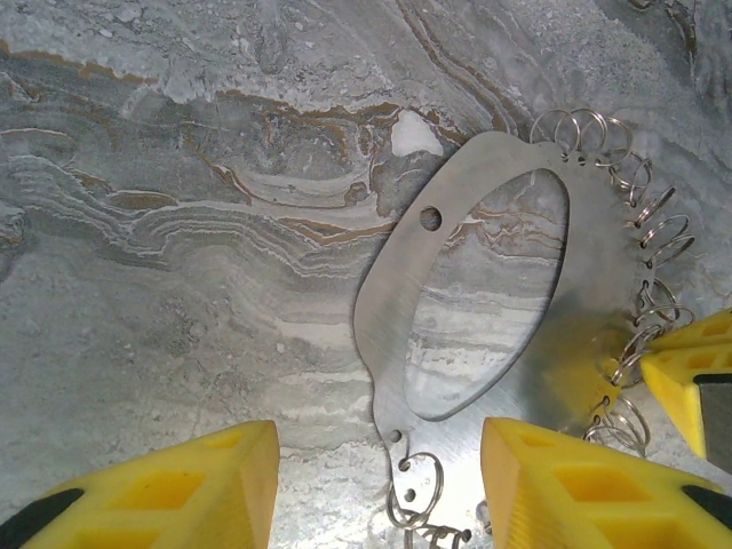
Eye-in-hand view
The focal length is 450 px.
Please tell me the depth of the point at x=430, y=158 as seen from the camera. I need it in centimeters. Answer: Approx. 16.6cm
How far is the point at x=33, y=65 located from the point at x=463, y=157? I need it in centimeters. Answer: Approx. 13.7cm
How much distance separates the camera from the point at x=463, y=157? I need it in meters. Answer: Approx. 0.173m
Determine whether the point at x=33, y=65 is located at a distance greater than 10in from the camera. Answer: No
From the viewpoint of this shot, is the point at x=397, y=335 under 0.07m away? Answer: No
